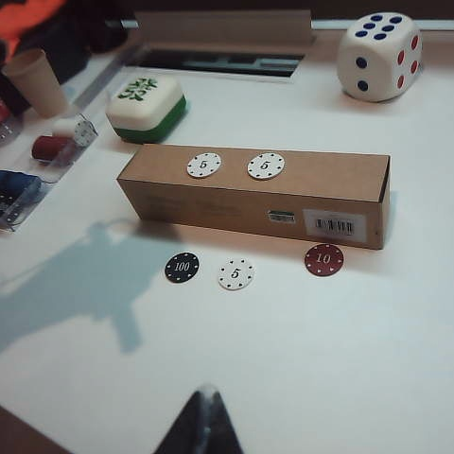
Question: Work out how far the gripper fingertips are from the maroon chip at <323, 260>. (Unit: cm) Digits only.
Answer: 34.4

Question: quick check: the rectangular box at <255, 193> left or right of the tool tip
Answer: right

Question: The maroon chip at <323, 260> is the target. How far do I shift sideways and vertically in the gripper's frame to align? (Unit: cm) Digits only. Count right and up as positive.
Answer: 8.0, -17.2

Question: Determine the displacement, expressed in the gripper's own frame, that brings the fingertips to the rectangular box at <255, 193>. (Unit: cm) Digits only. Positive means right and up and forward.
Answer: 1.1, -11.3, 31.6

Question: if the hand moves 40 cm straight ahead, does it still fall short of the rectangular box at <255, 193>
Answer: no

